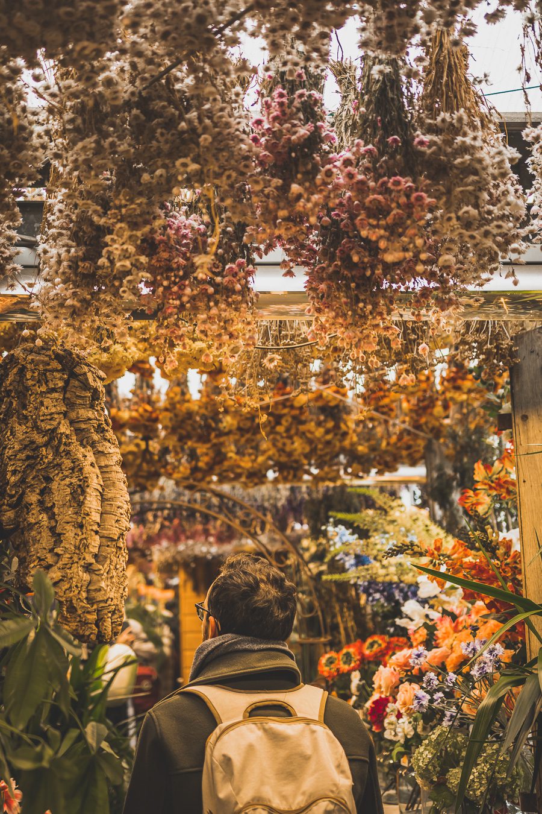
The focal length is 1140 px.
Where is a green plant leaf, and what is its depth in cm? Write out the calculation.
Position in the image: (27, 681)
Endpoints: (16, 726), (38, 630)
Apparent span = sqrt((38 - 16)**2 + (726 - 630)**2) = 98 px
Actual span ~ 15.7 cm
Distance = focal length * actual span / apparent span = 1140 * 15.7 / 98 = 182.6 cm
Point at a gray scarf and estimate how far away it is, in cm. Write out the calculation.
Position in the image: (232, 647)
Endpoints: (194, 655), (284, 641)
Apparent span = sqrt((284 - 194)**2 + (655 - 641)**2) = 91 px
Actual span ~ 17.5 cm
Distance = focal length * actual span / apparent span = 1140 * 17.5 / 91 = 219.2 cm
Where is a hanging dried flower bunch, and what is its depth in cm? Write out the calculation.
Position in the image: (373, 225)
Endpoints: (358, 362), (390, 58)
Apparent span = sqrt((390 - 358)**2 + (362 - 58)**2) = 306 px
Actual span ~ 54.4 cm
Distance = focal length * actual span / apparent span = 1140 * 54.4 / 306 = 202.7 cm
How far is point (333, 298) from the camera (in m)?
2.094
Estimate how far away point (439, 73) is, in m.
2.047
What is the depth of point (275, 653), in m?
2.182
